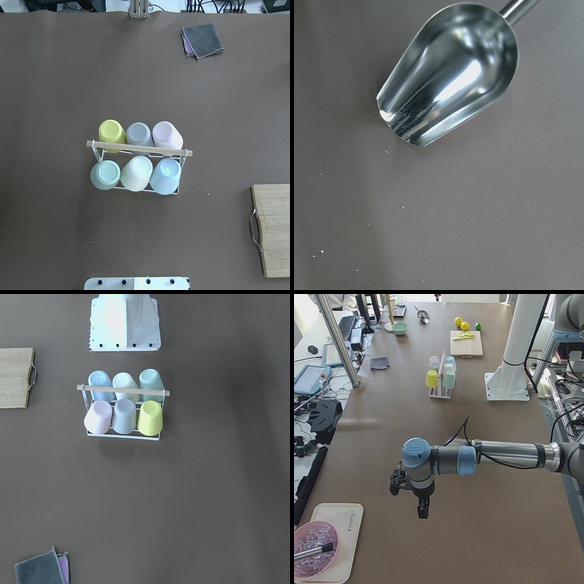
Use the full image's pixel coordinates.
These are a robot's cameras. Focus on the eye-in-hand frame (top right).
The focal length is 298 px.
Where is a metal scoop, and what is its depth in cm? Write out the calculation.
Location: (452, 71)
Edges: (418, 33), (502, 92)
Apparent span = √((502 − 418)² + (92 − 33)²) = 103 px
True span ≈ 9.6 cm
Distance from the camera = focal length × true span / apparent span = 298 × 9.6 / 103 = 27.8 cm
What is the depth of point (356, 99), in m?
0.313
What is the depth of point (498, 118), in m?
0.316
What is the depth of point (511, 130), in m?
0.317
